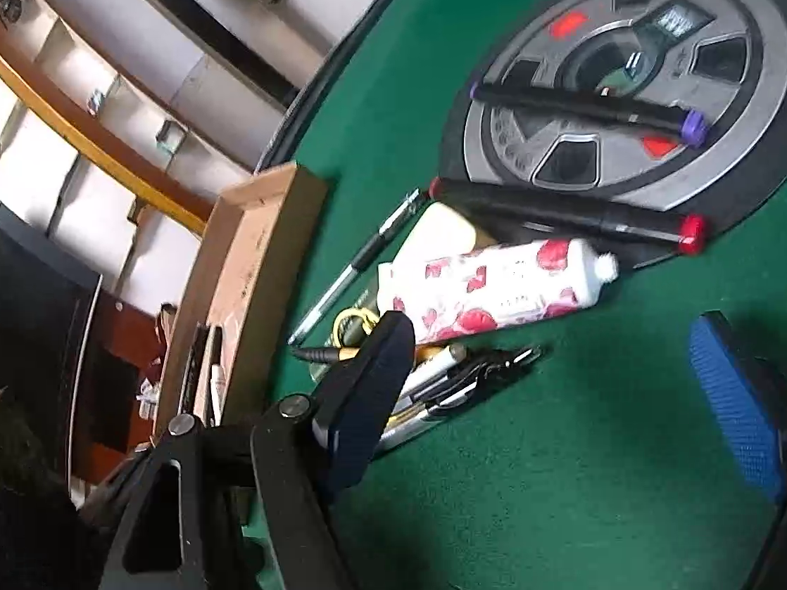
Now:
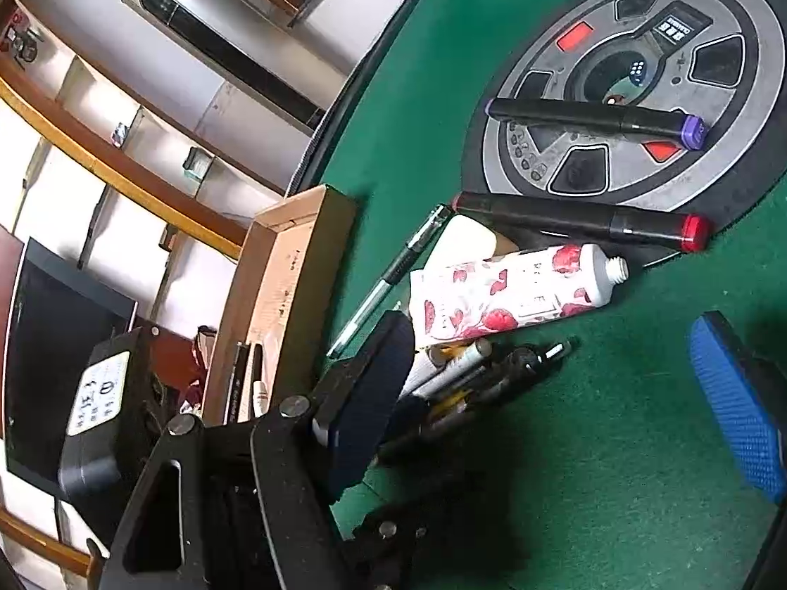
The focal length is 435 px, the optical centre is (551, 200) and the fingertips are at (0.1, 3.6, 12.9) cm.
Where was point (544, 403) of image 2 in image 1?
[516, 409]
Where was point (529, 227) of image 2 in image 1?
[511, 219]
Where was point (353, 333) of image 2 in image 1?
[316, 321]
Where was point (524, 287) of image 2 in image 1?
[504, 285]
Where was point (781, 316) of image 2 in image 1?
[777, 322]
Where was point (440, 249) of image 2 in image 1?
[413, 240]
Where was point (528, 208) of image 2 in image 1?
[511, 198]
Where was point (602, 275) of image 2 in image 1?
[591, 273]
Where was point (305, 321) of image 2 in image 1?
[267, 304]
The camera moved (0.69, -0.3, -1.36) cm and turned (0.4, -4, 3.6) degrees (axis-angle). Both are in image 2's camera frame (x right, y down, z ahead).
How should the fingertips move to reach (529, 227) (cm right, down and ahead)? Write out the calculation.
In image 1: (511, 219)
Lens distortion: small
With the camera's turn undone = (511, 219) rotated by (-0.4, 4, -3.6) degrees = (543, 223)
Parallax in x = 543 - 529 = 14 px
Pixels from centre = 543 - 551 = -8 px
Depth = (focal length * move right - pixels from centre * move ahead) / parallax = (435 * 0.69 - (-8) * (-1.36)) / 14 = (300.15 - 10.88) / 14 = 289.27 / 14 = 20.7 cm
Right of the camera = (x - centre x) * depth / focal length = (529 - 551) * 20.7 / 435 = -1.0 cm
Down from the camera = (y - centre y) * depth / focal length = (227 - 200) * 20.7 / 435 = 1.3 cm
Offset = (right, down, depth) - fingertips = (-1.0, 1.3, 20.7) - (0.1, 3.6, 12.9) = (-1.1, -2.3, 7.8) cm
Is that point where the fingertips would close? no
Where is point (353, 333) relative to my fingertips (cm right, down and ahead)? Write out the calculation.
In image 1: (316, 321)
Lens distortion: too large to triangulate
Depth ≈ 27.1 cm
Right of the camera ≈ -13.9 cm
Down from the camera ≈ 9.3 cm
Offset = (right, down, depth) - fingertips = (-13.9, 9.3, 27.1) - (0.1, 3.6, 12.9) = (-14.0, 5.7, 14.2) cm
Is that point where the fingertips would close? no
